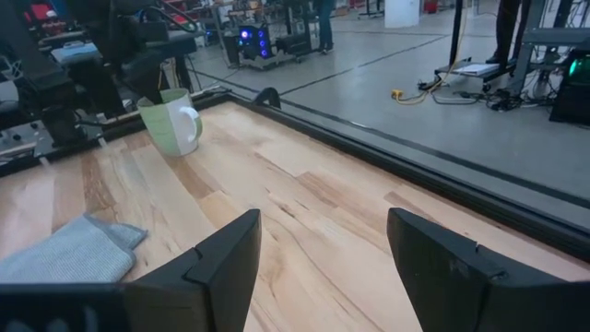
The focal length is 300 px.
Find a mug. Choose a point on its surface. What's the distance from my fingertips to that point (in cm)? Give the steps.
Where the fingertips would meet: pixel (325, 218), depth ≈ 10.9 cm
Mug: pixel (171, 118), depth ≈ 49.3 cm
Ahead = object depth − fingertip depth = 49.3 − 10.9 = 38.4 cm
Right of the fingertips ≈ -21.7 cm
Down from the fingertips ≈ -9.9 cm
Straight-line distance = √(ahead² + right² + down²) = √(38.4² + (-21.7)² + (-9.9)²) = 45.2 cm
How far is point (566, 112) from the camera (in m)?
2.102
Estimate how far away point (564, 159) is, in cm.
176.4
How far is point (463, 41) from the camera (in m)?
3.886
